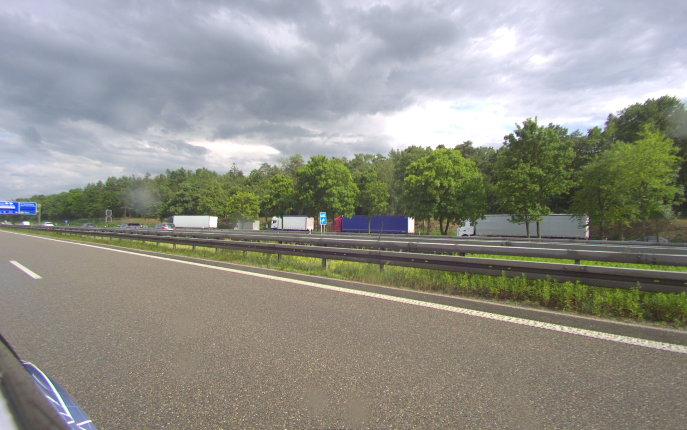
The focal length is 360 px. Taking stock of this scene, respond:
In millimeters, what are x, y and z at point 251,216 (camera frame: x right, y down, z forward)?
(-16129, 539, 66248)

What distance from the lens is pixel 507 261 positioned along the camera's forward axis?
7.24m

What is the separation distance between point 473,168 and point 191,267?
35504 mm

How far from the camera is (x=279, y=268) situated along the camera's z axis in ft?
34.0

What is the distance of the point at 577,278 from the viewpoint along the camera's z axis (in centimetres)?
560

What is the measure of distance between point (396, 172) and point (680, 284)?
68294 millimetres

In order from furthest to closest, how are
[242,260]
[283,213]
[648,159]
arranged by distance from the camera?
[283,213] → [648,159] → [242,260]

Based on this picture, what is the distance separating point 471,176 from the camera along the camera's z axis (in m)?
39.9

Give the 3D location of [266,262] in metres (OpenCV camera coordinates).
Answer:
(-2.27, 1.49, 11.21)

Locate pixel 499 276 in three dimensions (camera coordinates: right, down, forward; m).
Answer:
(2.89, 1.08, 6.40)

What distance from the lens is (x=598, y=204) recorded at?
36909mm

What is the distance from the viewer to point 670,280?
4.95m

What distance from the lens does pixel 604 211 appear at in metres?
34.5

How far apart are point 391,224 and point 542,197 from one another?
28991 millimetres

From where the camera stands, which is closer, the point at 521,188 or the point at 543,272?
the point at 543,272

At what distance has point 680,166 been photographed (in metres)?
30.8

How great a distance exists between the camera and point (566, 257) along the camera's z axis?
19.6 ft

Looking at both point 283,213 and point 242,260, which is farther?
point 283,213

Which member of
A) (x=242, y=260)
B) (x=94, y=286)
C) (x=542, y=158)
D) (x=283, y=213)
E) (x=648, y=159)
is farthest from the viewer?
(x=283, y=213)

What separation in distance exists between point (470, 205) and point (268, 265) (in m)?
31.8

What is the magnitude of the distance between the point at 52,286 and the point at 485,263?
948cm

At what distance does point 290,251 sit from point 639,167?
2968 centimetres

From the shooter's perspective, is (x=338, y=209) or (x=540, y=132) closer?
(x=540, y=132)
